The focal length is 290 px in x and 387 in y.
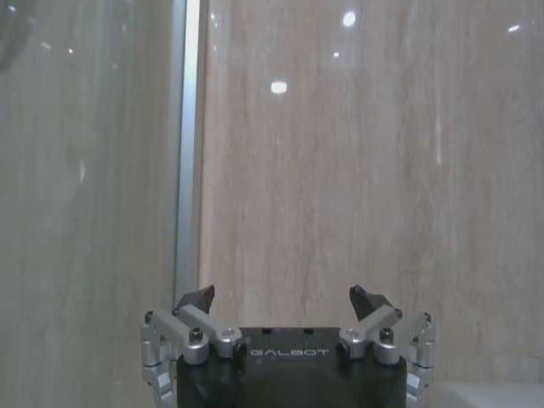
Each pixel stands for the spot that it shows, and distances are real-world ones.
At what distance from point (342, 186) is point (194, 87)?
273 mm

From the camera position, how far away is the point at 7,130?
1.579 ft

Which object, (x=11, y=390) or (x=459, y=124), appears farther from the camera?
(x=459, y=124)

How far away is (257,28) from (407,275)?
40.9 centimetres

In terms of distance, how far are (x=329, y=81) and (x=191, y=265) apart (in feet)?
1.079

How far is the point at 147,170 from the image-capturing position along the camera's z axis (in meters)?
0.462

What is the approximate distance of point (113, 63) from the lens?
489mm

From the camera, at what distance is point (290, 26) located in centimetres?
50.2

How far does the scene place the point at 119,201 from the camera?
465 millimetres

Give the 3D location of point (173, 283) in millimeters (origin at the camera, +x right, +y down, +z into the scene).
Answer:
(-157, 95, 454)

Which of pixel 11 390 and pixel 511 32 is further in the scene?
pixel 511 32

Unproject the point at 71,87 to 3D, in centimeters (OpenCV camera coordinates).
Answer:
(-34.5, -15.0, 48.8)

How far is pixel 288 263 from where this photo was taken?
479 mm

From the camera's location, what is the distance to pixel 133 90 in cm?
48.2

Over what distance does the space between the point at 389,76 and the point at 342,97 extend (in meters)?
0.086

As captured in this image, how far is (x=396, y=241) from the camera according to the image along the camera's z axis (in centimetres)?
48.2

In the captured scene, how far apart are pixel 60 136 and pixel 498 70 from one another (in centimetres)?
75.7

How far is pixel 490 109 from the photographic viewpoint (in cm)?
49.4

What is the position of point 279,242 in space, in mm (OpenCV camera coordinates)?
(10, 49, 481)

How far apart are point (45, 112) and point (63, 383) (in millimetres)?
332
